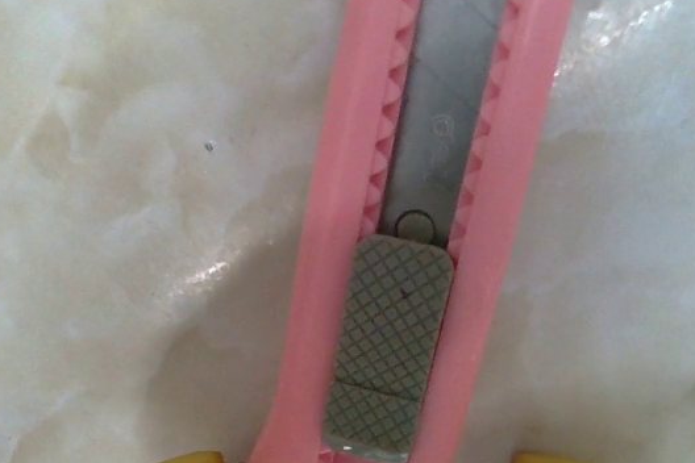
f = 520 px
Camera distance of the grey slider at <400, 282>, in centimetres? The grey slider at <400, 282> sits about 7.0 cm away.
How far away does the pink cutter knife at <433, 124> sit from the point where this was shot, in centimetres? Around 7.4 cm.
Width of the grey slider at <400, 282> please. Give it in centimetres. About 1.3 cm.
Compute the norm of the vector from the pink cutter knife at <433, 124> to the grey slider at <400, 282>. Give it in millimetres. 23 mm or so.
